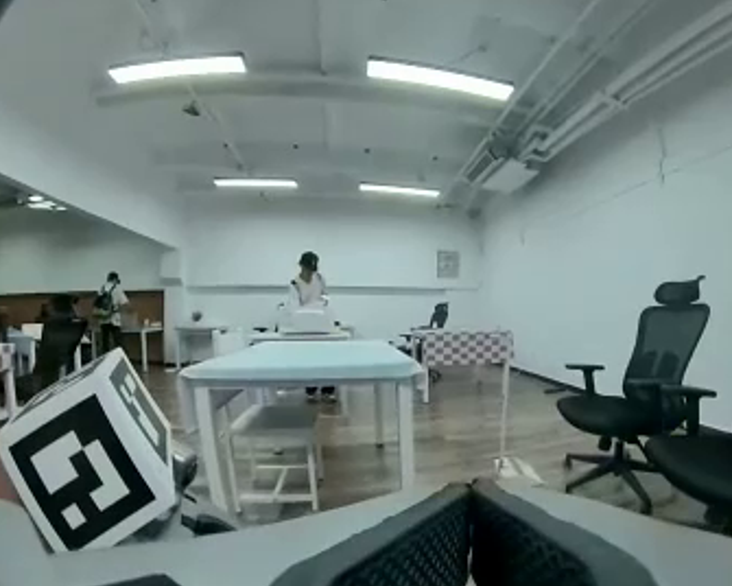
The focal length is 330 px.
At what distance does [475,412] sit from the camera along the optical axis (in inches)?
114.21

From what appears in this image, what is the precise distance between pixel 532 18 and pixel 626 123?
4.467 feet

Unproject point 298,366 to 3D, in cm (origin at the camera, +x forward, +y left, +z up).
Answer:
(118.1, 24.3, -25.2)

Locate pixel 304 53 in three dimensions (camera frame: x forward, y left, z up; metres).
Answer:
(3.297, 0.788, 2.537)

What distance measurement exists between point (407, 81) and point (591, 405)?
3647 millimetres

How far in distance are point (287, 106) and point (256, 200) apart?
2.292 m

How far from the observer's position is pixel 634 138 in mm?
2295

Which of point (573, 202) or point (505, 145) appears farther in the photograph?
point (505, 145)

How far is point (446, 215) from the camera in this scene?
19.880 ft

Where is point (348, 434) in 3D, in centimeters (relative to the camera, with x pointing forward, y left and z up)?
(258.2, 17.9, -112.3)

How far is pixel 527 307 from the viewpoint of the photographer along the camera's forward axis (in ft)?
14.145

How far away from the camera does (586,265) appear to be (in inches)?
119.20

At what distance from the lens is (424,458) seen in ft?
6.565

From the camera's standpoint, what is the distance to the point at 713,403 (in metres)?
1.406

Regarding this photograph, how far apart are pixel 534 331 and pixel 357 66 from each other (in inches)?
156.35

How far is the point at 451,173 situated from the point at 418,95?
6.457 feet

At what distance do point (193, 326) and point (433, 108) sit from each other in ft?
16.558

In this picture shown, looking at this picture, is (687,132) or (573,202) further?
(573,202)

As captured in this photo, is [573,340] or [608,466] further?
[573,340]

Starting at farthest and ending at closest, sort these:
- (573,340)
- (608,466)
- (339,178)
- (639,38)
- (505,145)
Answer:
(339,178)
(505,145)
(573,340)
(639,38)
(608,466)

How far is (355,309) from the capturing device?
6.077 m

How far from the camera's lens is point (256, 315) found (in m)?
6.125

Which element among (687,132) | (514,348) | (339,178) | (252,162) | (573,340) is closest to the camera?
(687,132)
